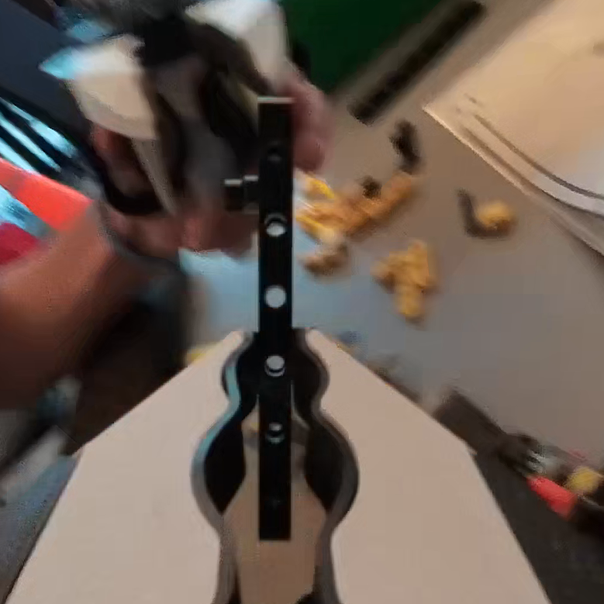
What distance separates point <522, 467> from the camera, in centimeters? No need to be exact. ~18 cm
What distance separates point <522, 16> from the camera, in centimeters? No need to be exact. ~42 cm
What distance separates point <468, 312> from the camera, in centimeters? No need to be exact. ~28 cm
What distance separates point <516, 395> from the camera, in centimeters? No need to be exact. ~24 cm
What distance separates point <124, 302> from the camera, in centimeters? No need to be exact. ~45 cm
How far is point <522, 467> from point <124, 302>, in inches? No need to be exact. ~13 in
